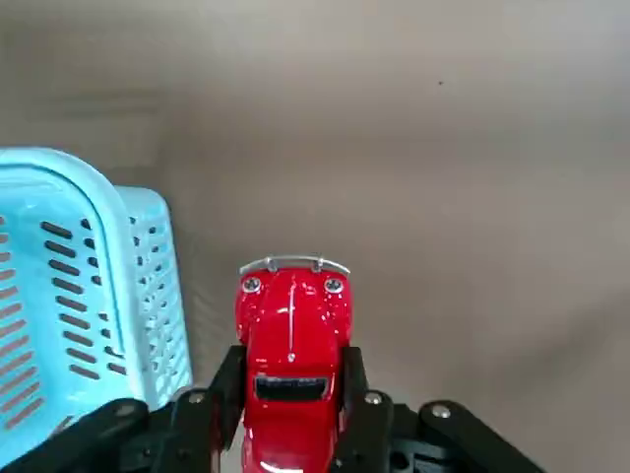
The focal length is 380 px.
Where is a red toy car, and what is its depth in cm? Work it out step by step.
Pixel: (289, 340)
Edges: (246, 365), (341, 365)
Apparent size = 341 − 246 = 95 px
Actual size ≈ 3.2 cm
Distance = focal length × actual size ÷ apparent size = 380 × 3.2 ÷ 95 = 12.8 cm
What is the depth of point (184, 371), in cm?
43.3
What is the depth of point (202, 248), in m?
0.435
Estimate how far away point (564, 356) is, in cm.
45.6
